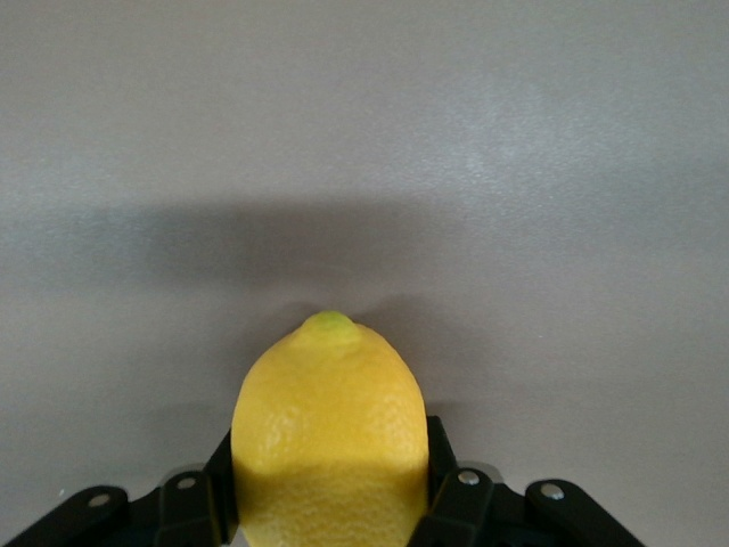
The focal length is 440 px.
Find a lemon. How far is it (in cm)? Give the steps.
Pixel: (330, 430)
Edges: (231, 429), (426, 429)
Size in pixels = 426 - 231 = 195 px
True size: about 5.4 cm
Distance = focal length * true size / size in pixels = 440 * 5.4 / 195 = 12.2 cm
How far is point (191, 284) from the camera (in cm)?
15.8
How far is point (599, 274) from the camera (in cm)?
15.4
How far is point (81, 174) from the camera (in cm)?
15.3
